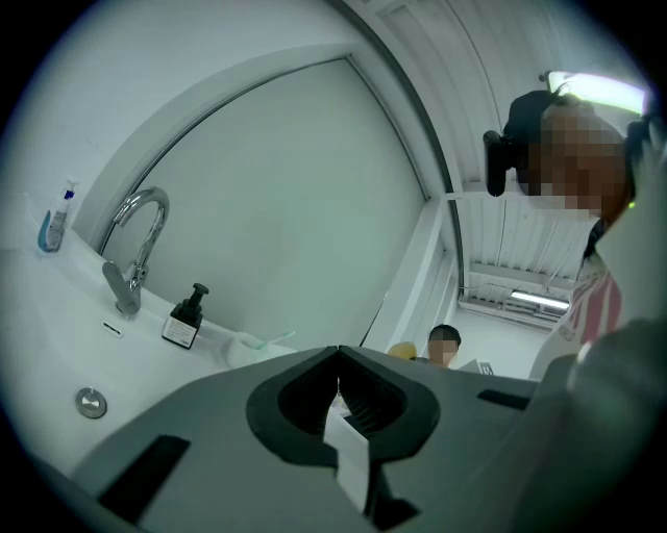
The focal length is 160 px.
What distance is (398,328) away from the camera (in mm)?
1105

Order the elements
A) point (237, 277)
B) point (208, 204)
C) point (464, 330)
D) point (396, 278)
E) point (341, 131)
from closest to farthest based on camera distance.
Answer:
point (208, 204)
point (237, 277)
point (341, 131)
point (396, 278)
point (464, 330)

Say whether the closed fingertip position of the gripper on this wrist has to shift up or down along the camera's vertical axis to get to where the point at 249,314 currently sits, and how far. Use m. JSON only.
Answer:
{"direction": "down", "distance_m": 0.148}

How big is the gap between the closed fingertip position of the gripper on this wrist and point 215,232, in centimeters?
59.1

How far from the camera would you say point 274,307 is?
26.21 inches

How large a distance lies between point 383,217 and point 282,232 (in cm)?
72.7

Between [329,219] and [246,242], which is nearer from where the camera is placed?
[246,242]

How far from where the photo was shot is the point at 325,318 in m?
0.865

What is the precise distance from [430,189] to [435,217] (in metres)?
0.338

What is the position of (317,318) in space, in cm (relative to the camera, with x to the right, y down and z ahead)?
(-9.3, 27.7, 82.7)

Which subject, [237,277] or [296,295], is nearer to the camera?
[237,277]

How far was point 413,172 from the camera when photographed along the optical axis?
4.215 ft

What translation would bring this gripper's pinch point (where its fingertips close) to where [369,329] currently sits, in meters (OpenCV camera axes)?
(0.265, 0.437, 1.060)

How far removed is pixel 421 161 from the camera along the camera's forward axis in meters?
1.216

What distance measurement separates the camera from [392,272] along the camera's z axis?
124.7 cm

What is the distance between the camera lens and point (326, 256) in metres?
0.804

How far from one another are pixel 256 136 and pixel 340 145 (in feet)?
1.473

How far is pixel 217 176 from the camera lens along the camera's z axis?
1.440ft

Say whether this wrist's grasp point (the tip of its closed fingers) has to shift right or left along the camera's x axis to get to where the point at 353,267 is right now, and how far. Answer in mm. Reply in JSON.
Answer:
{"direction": "right", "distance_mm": 108}

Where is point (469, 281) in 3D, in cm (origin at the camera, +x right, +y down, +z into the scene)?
(277.6, 30.0, 266.1)

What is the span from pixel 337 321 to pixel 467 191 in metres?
1.826

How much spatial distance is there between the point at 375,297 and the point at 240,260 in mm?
931

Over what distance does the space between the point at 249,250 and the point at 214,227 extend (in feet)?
0.510

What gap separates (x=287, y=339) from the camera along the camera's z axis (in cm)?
72.9

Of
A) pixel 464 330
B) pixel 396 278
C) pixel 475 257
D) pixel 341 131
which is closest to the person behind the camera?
pixel 341 131

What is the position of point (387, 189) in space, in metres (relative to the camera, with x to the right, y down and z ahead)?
(0.382, -0.562, 1.048)

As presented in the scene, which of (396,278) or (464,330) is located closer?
(396,278)
